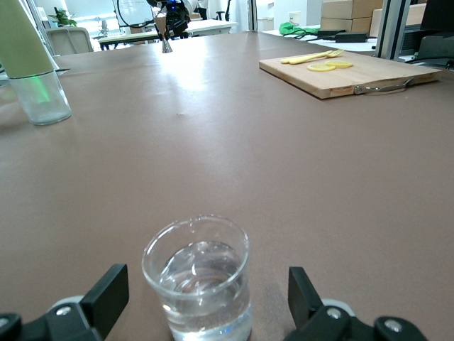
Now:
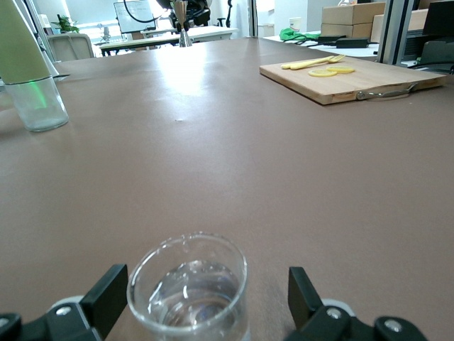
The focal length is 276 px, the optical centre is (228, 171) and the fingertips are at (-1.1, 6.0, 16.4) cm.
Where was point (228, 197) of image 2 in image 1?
[229, 187]
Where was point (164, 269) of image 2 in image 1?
[174, 247]
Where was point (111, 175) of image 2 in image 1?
[116, 167]
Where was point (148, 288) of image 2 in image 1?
[160, 263]
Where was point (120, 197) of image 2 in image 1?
[125, 187]
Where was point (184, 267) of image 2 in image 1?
[191, 247]
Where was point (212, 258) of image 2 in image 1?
[216, 238]
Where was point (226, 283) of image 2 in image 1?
[230, 263]
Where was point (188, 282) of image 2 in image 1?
[195, 261]
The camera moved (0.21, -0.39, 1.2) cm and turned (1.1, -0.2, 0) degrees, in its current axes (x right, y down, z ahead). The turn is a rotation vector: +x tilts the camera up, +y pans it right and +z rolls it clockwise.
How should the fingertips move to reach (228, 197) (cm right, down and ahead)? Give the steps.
Same point in image 1: (229, 187)
Lens distortion: small
With the camera's turn undone = (229, 187) rotated by (-1.1, 0.2, 0) degrees = (230, 192)
Disparity in y = 192 - 197 = -5 px, too small to triangulate
Depth ≈ 25.3 cm
Right of the camera = (x - centre x) * depth / focal length = (228 - 228) * 25.3 / 276 = 0.0 cm
Down from the camera = (y - centre y) * depth / focal length = (197 - 171) * 25.3 / 276 = 2.4 cm
From the fingertips = (right, down, depth) - fingertips = (0.0, 2.4, 25.3) - (-1.1, 6.0, 16.4) = (1.1, -3.6, 8.9) cm
Between the fingers? no
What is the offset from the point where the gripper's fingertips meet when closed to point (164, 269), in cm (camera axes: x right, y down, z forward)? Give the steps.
Same point in image 1: (174, 247)
Lens distortion: small, but the shift is too small to rely on once the turn is undone
Depth ≈ 17.1 cm
Right of the camera = (x - centre x) * depth / focal length = (164 - 228) * 17.1 / 276 = -4.0 cm
Down from the camera = (y - centre y) * depth / focal length = (269 - 171) * 17.1 / 276 = 6.1 cm
From the fingertips = (right, down, depth) - fingertips = (-4.0, 6.1, 17.1) - (-1.1, 6.0, 16.4) = (-2.9, 0.1, 0.7) cm
Between the fingers? maybe
